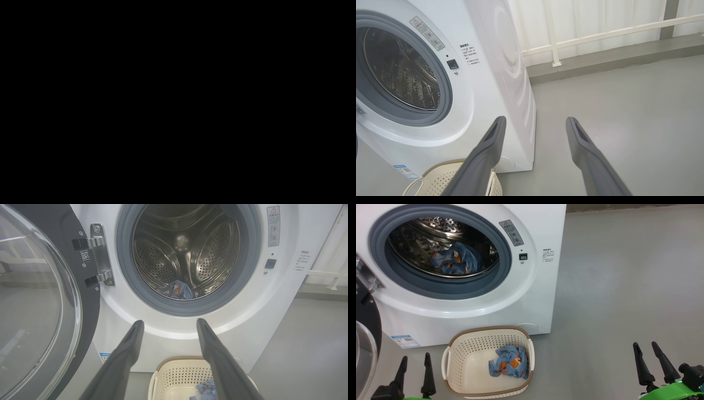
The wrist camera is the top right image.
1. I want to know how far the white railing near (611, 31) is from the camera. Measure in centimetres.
~117.8 centimetres
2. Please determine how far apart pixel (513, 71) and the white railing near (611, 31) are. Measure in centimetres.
~102.2 centimetres
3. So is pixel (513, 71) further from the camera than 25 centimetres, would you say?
Yep
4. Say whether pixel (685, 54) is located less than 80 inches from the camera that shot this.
Yep
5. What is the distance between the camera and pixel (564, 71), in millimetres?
~1199 millimetres
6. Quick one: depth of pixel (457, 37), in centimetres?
~32.8 centimetres
